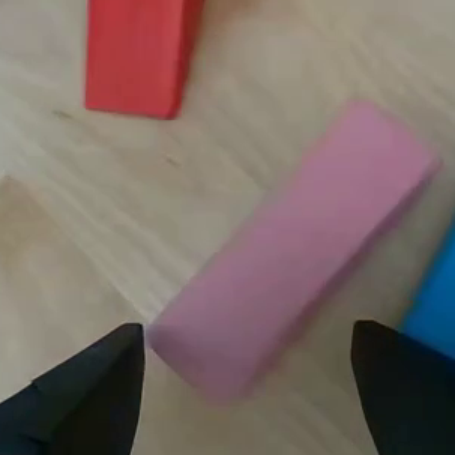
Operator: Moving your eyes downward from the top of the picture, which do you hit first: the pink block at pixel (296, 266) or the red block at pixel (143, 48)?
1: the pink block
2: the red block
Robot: 2
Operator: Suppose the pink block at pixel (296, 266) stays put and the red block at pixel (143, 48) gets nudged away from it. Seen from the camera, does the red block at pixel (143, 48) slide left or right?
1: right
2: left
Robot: 2
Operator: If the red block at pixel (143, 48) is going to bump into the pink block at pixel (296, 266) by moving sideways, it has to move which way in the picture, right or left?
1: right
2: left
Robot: 1
